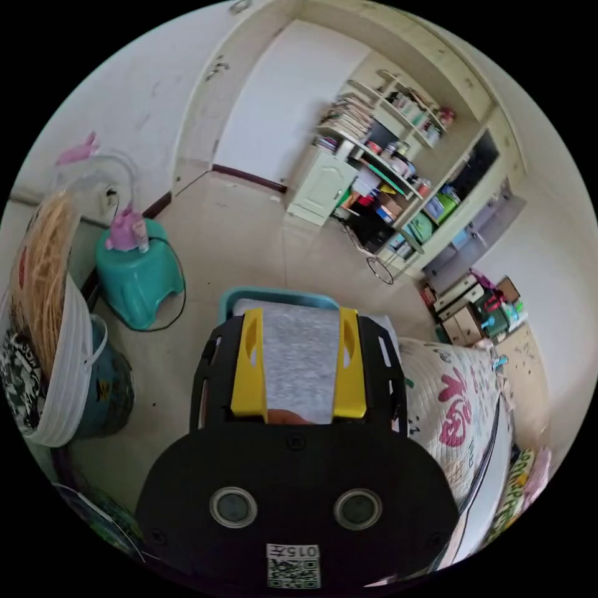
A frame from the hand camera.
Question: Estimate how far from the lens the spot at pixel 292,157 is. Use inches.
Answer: The spot at pixel 292,157 sits about 60.3 in away.

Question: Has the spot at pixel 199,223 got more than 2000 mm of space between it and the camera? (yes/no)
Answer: no

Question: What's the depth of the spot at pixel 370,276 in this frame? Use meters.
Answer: 1.638 m or so.

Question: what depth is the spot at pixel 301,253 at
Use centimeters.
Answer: Looks like 125.9 cm.

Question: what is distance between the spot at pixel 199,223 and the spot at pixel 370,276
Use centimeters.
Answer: The distance is about 153.0 cm.

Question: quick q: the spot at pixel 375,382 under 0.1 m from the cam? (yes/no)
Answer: yes

